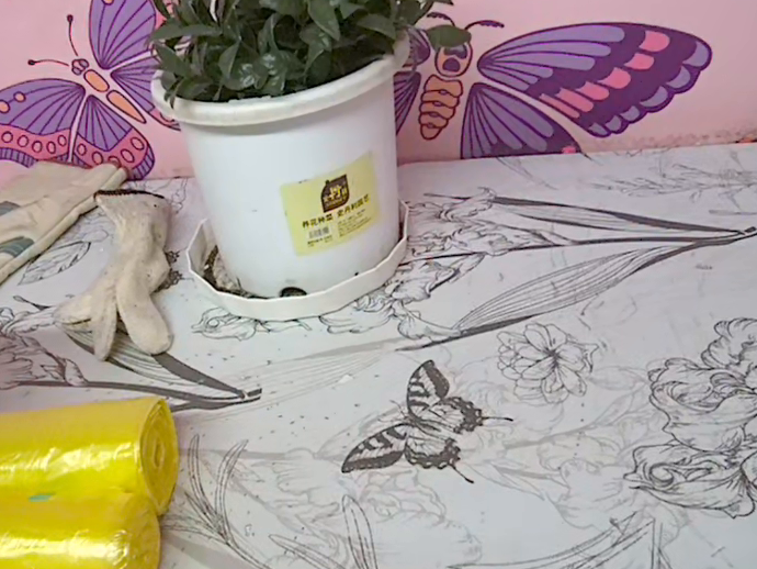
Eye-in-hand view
the white plant pot at (293, 159) est. width:
0.127 metres.
foreground pick, the white plant pot at (293, 159) vs the yellow roll at (0, 544):
The yellow roll.
the white plant pot at (293, 159) to the yellow roll at (0, 544) straight line:
0.248 metres.
